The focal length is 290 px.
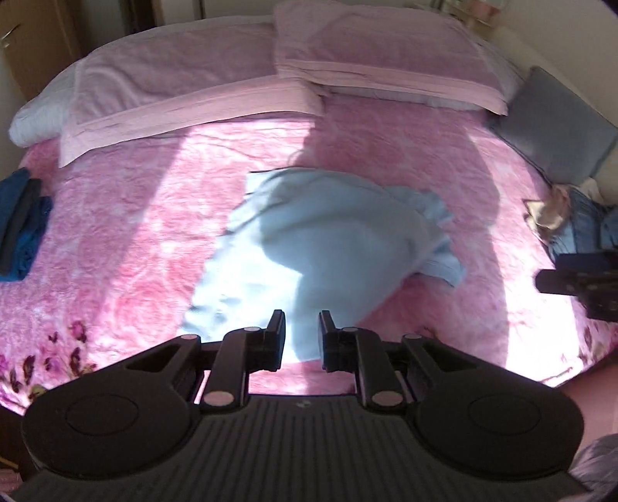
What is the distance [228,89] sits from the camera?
618 millimetres

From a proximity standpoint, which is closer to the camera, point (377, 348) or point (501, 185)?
point (377, 348)

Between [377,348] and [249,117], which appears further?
[249,117]

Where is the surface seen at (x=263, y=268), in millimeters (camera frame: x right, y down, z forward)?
(-60, 32, 431)

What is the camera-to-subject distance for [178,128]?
0.66 metres

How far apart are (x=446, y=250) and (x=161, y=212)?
22.68 inches

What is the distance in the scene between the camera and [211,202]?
22.42 inches

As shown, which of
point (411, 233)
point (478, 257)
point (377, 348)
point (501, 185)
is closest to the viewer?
point (377, 348)

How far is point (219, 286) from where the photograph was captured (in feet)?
1.44

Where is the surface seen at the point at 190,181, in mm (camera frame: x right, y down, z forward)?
(-254, -148, 598)

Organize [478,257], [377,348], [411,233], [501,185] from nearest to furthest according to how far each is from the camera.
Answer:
[377,348] → [411,233] → [478,257] → [501,185]

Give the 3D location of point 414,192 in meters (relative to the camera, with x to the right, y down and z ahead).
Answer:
(0.251, -0.124, 0.606)

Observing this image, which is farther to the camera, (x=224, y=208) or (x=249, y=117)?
(x=249, y=117)

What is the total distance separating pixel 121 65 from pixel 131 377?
90.2cm

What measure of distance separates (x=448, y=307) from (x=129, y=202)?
2.303 feet

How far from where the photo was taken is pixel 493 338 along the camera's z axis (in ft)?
1.44

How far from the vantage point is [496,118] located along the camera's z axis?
2.531 feet

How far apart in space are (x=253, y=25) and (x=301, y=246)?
78.0 cm

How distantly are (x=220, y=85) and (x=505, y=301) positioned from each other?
2.694 ft

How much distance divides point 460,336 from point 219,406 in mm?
505

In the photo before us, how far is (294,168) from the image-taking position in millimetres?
603

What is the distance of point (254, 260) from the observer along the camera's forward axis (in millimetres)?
434

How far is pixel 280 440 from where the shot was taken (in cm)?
4.8
